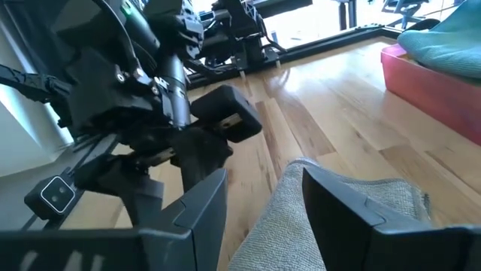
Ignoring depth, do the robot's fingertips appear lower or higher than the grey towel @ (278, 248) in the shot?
higher
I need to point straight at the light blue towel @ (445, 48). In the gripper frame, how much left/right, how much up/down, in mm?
right by 261 mm, then up by 52 mm
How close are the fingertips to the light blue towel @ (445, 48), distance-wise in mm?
367 mm
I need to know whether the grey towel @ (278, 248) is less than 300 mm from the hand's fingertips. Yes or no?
yes
